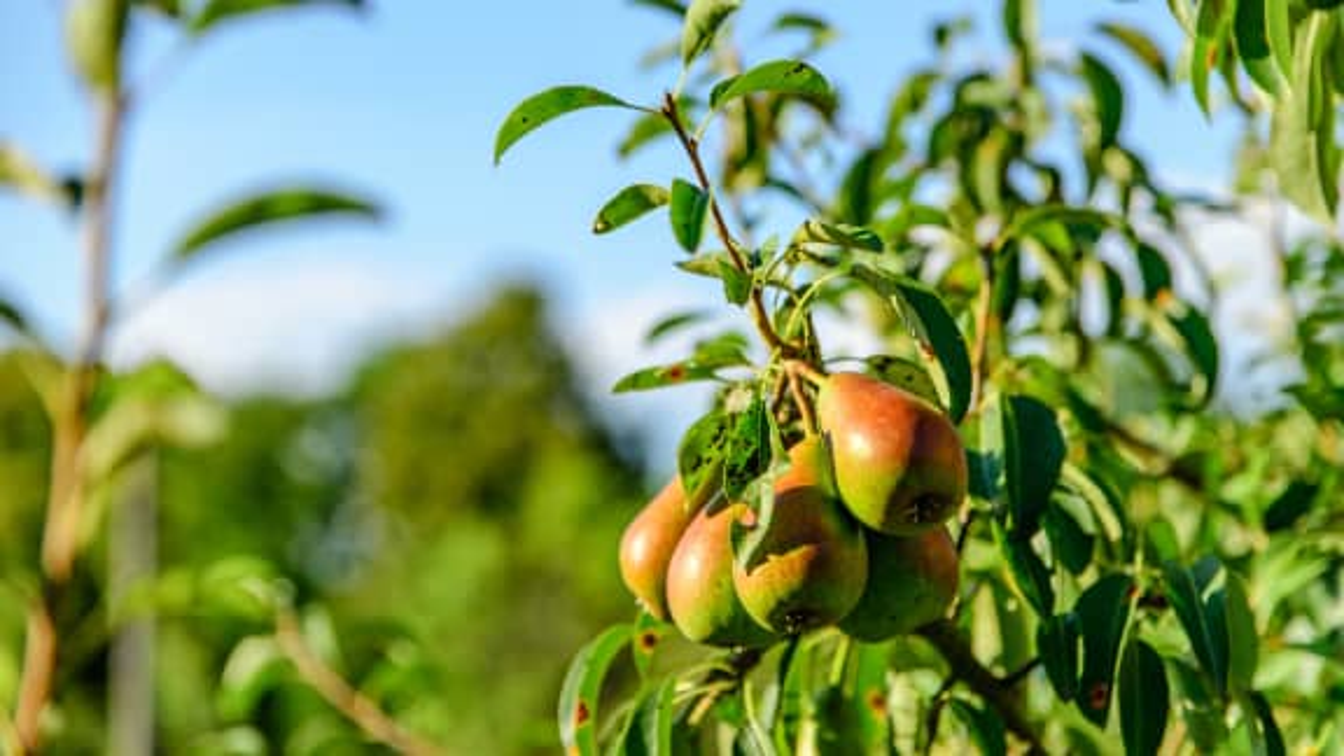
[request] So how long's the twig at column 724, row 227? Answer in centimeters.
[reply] Roughly 13.3 centimetres
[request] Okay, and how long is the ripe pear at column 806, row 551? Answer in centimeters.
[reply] Roughly 8.9 centimetres
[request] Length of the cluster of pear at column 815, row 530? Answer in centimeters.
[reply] Roughly 16.0 centimetres
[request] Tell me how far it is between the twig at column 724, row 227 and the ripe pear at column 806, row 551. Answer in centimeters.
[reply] Roughly 15.9 centimetres
